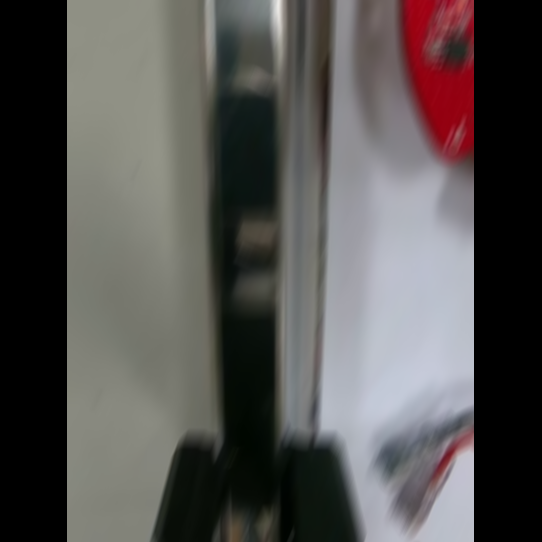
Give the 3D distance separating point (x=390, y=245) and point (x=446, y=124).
2.9 cm or so.
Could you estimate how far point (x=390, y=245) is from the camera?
I'd say 10.3 cm.
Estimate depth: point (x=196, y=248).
The depth is 9.9 cm.
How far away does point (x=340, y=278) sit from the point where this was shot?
It's 10.4 cm away.
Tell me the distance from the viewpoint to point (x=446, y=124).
Somewhere near 8.6 cm.
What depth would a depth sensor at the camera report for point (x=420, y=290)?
Roughly 10.7 cm from the viewpoint.
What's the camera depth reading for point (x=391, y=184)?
The camera is 9.8 cm from point (x=391, y=184).
